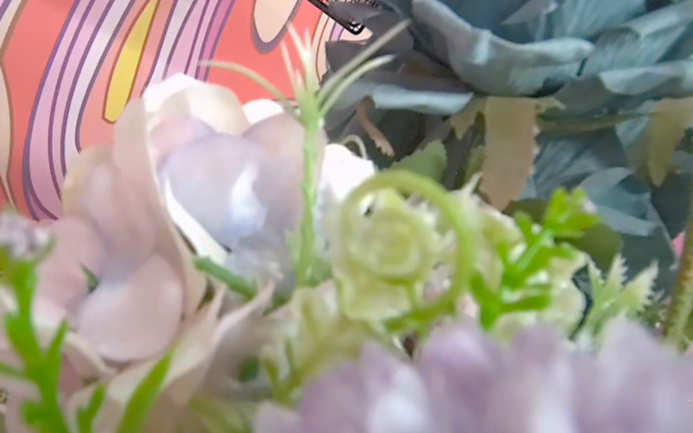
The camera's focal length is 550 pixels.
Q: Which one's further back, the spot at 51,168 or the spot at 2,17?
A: the spot at 51,168
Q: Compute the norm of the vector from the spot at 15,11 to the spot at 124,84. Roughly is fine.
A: 5 inches
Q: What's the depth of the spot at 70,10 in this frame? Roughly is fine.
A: 18 inches
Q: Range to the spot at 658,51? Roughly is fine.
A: 5 inches
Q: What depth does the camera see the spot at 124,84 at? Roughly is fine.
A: 21 inches
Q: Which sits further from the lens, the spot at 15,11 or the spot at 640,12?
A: the spot at 15,11
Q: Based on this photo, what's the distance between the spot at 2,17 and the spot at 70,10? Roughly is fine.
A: 2 inches
